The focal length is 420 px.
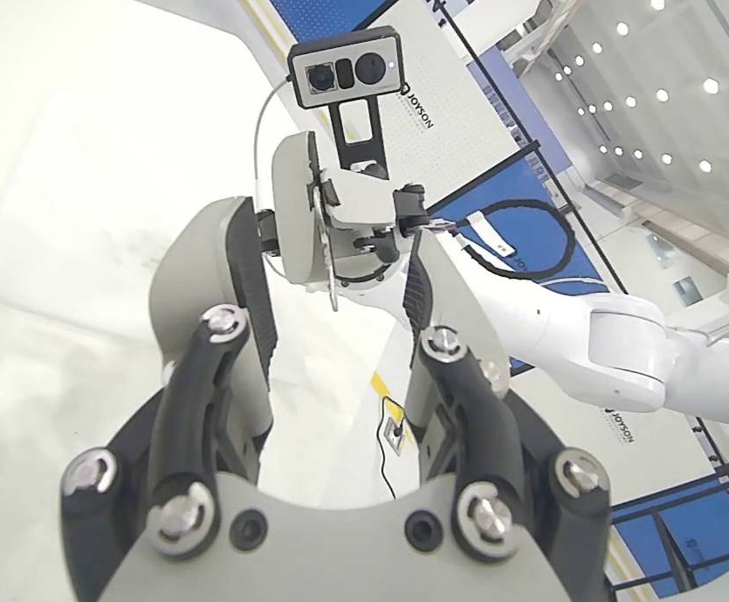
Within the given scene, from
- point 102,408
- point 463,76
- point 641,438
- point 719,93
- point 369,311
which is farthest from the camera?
point 719,93

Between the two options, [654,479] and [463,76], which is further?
[654,479]

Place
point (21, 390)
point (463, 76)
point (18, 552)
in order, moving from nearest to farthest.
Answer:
1. point (18, 552)
2. point (21, 390)
3. point (463, 76)

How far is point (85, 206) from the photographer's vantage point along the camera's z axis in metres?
0.30

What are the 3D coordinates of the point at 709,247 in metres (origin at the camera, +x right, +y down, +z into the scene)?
(4.577, -0.688, 5.509)

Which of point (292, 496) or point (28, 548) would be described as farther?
point (292, 496)

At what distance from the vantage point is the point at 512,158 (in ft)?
10.06

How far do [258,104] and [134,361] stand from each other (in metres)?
0.51

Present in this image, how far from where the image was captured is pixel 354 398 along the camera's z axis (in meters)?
0.54

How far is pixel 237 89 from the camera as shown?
0.60 meters

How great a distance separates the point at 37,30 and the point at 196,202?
21.1cm

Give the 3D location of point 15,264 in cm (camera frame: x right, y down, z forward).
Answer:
(-22.4, -2.2, 24.9)

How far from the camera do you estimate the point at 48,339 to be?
0.832 ft

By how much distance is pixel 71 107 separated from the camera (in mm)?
324

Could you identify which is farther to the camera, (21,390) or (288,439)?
(288,439)

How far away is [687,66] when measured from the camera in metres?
4.96

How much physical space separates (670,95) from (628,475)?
4.95 metres

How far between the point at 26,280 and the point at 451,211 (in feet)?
10.95

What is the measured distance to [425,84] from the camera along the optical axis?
9.767 feet

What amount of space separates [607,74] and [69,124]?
7859mm

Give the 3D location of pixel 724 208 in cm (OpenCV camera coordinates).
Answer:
(508.5, -127.8, 576.9)

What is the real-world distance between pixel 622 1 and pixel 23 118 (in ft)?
24.22

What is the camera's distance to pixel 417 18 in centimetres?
278.7
